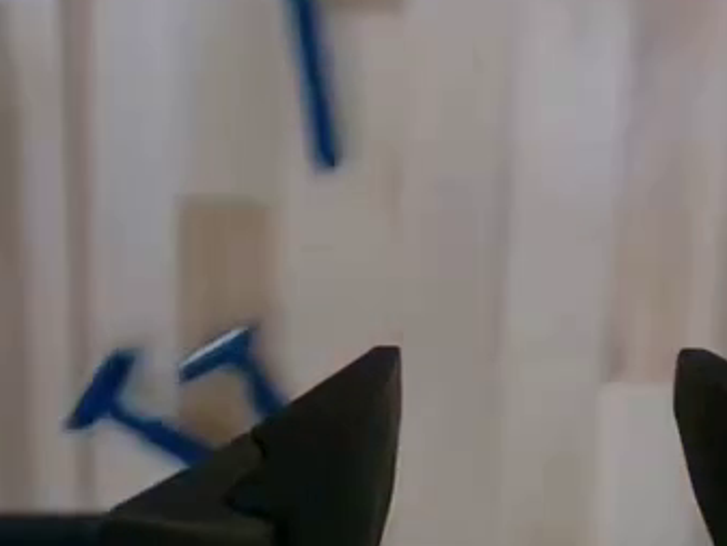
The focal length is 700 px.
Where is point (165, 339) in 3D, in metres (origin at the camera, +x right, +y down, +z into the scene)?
(-0.081, 0.028, 0.308)

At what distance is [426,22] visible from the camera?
274mm

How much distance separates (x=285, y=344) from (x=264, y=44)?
12.1cm

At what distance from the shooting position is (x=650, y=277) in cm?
27.7

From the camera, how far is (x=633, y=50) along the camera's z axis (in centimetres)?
26.5

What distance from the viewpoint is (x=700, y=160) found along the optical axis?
268mm

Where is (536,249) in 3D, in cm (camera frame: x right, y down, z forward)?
(7.1, -1.0, 28.2)

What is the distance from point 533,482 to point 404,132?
0.158m

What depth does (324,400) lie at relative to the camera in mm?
87

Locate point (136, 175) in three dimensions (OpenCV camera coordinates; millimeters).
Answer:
(-89, -39, 299)

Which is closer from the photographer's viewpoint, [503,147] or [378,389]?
[378,389]

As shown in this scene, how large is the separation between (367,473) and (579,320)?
21.7 cm

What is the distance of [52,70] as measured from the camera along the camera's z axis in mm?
297

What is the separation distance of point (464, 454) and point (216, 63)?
19.0 cm

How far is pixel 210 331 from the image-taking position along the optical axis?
0.305m

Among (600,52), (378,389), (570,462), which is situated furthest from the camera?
(570,462)

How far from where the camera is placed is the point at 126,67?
29.3 centimetres

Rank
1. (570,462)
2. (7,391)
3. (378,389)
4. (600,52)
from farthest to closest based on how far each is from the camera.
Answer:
(7,391), (570,462), (600,52), (378,389)

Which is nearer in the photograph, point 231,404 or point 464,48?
point 464,48

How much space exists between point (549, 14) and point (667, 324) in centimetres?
13.6

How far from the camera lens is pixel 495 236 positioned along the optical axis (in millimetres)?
283

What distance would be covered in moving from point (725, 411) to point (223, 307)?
0.243m

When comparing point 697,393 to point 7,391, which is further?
point 7,391
